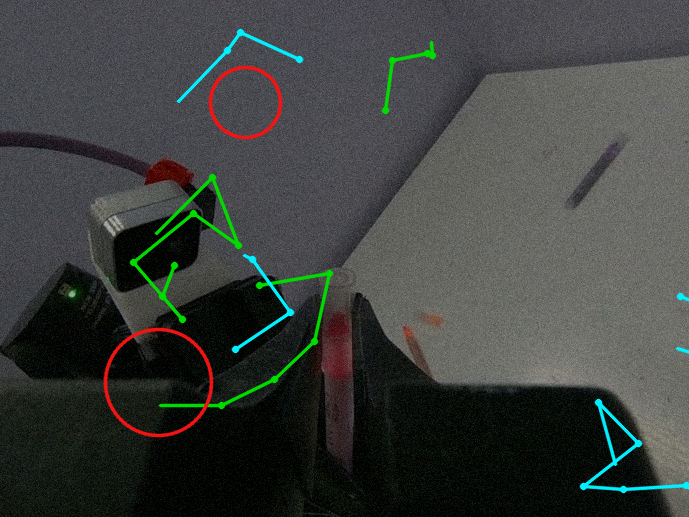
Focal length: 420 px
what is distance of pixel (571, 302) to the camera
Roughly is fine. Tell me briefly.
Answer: Roughly 0.47 meters from the viewpoint.
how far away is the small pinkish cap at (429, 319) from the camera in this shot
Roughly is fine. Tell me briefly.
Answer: Depth: 0.58 meters.
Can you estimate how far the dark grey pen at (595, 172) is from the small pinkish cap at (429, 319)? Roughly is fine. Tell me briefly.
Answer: 0.29 meters
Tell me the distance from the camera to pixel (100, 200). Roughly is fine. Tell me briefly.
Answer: Maybe 0.18 meters.
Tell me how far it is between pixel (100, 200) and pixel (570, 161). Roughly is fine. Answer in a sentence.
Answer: It's about 0.58 meters.
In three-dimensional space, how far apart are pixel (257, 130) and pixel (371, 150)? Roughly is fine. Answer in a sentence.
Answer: The distance is about 0.22 meters.
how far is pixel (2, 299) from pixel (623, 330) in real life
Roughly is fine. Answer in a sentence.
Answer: They're about 0.75 meters apart.
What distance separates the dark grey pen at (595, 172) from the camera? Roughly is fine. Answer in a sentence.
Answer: It's about 0.54 meters away.
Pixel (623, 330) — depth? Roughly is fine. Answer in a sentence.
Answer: I'd say 0.41 meters.
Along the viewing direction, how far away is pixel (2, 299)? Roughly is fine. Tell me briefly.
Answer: 0.56 meters.
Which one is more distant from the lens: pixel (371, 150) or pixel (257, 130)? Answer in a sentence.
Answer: It would be pixel (371, 150).
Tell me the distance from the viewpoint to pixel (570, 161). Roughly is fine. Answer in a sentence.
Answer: I'd estimate 0.58 meters.
